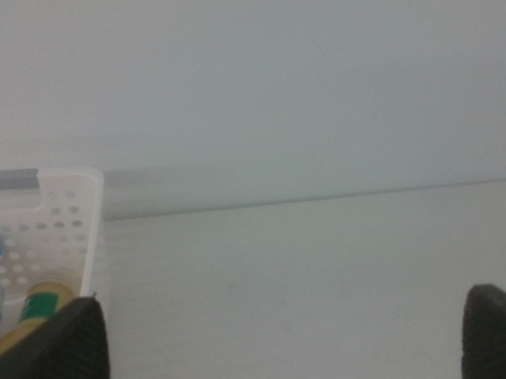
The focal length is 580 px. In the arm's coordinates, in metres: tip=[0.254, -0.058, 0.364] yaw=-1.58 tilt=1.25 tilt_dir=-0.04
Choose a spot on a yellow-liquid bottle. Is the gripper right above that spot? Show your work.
Yellow-liquid bottle: at (41, 306)
Spot straight below the gripper: below the image
Offset right in the image ≈ -0.184 m
Offset up in the image ≈ 0.252 m
Image right, in the arm's axes = (cos(yaw), sin(yaw)) = (cos(-1.58), sin(-1.58)) = (-0.009, -1.000)
Image up, in the arm's axes = (-sin(yaw), cos(yaw)) = (1.000, -0.009)
Move = offset right × image right + offset up × image up = -0.184 × (-0.009, -1.000) + 0.252 × (1.000, -0.009) = (0.254, 0.182) m
Target = tip + move = (0.254, -0.058) + (0.254, 0.182) = (0.508, 0.124) m
Distance to move = √(0.254² + 0.182²) = 0.312 m
Lined up (within 0.02 m)? 0.312 ≥ 0.02, so no
